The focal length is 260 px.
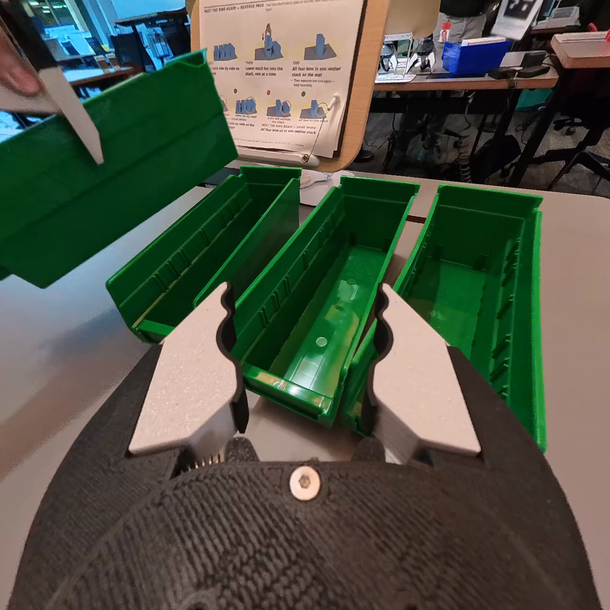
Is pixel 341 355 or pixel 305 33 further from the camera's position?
pixel 305 33

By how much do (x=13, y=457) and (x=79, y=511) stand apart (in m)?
0.319

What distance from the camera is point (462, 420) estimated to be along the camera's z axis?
6.5 centimetres

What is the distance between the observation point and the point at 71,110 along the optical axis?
0.209 metres

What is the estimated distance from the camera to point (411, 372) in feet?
0.256

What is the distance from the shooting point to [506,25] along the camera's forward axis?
1057 mm

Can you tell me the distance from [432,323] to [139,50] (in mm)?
4678

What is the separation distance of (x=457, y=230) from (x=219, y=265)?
32.9 cm

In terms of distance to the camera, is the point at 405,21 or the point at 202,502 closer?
the point at 202,502

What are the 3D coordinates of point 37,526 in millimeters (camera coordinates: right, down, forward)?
(-49, 41, 47)

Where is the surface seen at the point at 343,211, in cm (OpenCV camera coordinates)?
(5.8, -13.9, 37.9)

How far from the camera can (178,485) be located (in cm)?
4.9

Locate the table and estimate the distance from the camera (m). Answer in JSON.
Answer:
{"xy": [66, 330], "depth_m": 0.344}

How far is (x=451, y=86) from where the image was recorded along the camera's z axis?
1.175 metres

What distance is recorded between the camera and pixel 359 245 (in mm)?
411

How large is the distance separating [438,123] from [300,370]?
2.777 meters

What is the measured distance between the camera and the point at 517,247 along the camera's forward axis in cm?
27.1

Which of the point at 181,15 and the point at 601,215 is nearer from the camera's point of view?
the point at 601,215
